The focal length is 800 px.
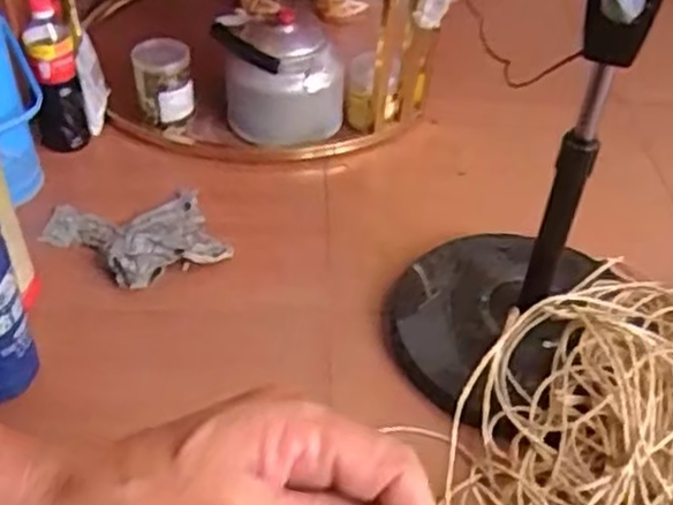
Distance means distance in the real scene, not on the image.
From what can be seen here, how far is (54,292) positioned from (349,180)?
53.2 centimetres

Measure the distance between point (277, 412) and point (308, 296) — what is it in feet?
2.99

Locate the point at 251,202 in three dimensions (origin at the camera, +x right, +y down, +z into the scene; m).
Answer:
(-0.131, -0.077, 1.225)

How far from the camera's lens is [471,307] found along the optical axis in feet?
3.46

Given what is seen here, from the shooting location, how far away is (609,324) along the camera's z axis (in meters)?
0.96

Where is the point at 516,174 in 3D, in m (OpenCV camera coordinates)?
(0.299, -0.129, 1.328)

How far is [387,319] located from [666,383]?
0.37m

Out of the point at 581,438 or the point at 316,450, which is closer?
the point at 316,450

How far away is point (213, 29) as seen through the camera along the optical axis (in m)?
1.24

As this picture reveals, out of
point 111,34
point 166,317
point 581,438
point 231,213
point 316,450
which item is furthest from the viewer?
point 111,34

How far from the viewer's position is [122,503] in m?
0.26

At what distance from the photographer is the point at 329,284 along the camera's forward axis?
1194mm

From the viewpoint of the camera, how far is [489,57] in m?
1.44

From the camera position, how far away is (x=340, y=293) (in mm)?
1181

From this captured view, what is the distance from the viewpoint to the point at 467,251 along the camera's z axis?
1208mm

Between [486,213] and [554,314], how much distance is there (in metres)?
0.41

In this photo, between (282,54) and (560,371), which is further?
(282,54)

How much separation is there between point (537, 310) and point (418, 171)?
1.540 ft

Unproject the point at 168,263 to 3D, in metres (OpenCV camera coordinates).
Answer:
(-0.239, 0.016, 1.131)

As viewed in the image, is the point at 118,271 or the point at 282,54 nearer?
the point at 118,271

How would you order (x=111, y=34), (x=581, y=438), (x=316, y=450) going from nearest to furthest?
1. (x=316, y=450)
2. (x=581, y=438)
3. (x=111, y=34)

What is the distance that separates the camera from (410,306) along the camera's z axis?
4.038ft
